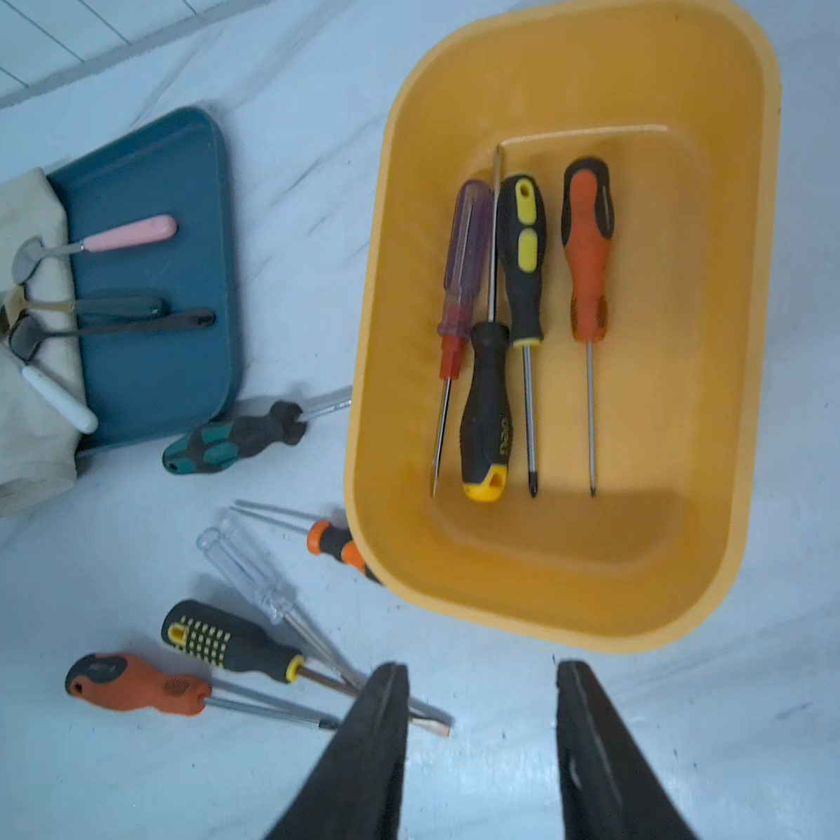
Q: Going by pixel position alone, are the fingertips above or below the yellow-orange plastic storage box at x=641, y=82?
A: below
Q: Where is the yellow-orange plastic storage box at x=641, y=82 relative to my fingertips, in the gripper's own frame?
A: 0.077 m to the right; 0.123 m up; 0.211 m forward
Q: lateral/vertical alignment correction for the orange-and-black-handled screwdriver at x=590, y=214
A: 0.052 m to the right; 0.069 m up
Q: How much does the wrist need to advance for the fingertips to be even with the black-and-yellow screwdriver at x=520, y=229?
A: 0.191 m
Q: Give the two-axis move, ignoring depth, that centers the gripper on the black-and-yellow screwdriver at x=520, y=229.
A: 0.019 m to the right; 0.062 m up
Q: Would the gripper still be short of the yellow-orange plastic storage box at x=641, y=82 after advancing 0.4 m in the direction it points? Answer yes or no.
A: no
